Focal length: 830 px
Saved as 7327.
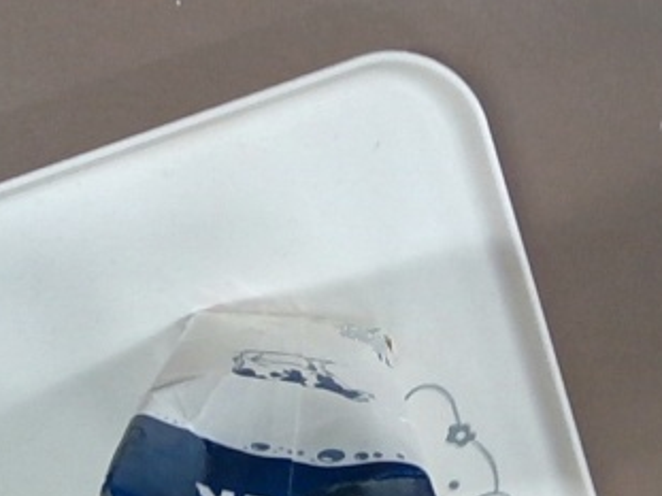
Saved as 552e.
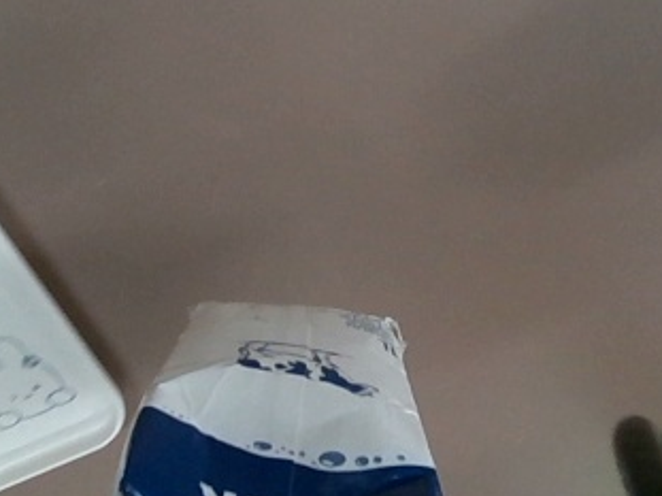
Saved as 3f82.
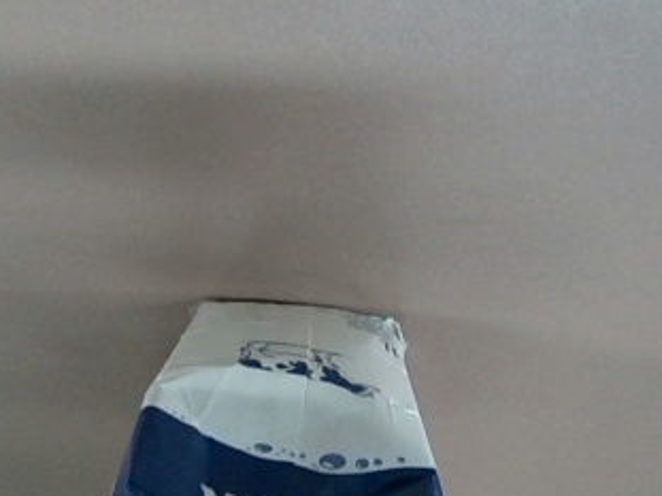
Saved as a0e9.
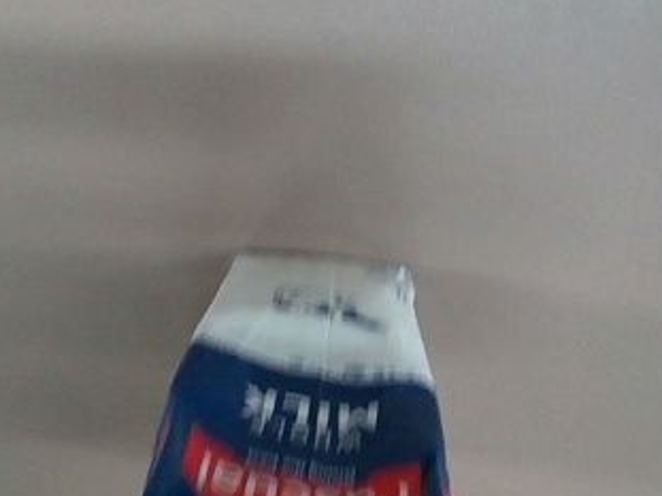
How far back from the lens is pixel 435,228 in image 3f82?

Roughly 11.0 inches from the viewpoint.

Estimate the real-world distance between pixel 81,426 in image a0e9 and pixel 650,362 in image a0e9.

My estimate is 9.6 inches.

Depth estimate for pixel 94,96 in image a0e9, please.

It's about 12.4 inches away.

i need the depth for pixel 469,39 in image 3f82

Roughly 10.4 inches from the viewpoint.

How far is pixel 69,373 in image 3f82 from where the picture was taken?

It's about 11.6 inches away.

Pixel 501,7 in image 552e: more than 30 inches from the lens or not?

no

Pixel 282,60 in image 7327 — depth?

I'd say 11.0 inches.

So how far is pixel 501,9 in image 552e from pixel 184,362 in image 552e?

Roughly 13.4 inches in a straight line.

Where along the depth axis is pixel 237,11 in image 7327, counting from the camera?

10.8 inches, roughly.

